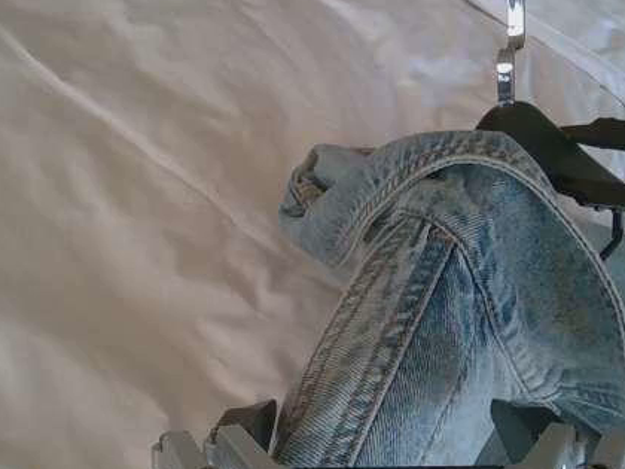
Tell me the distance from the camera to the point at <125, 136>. 0.532 m
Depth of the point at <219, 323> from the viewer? 0.447 m
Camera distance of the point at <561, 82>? 0.794 m
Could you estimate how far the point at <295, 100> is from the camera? 0.628 m
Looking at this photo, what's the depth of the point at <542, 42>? 0.843 m
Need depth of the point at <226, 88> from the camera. 0.608 m
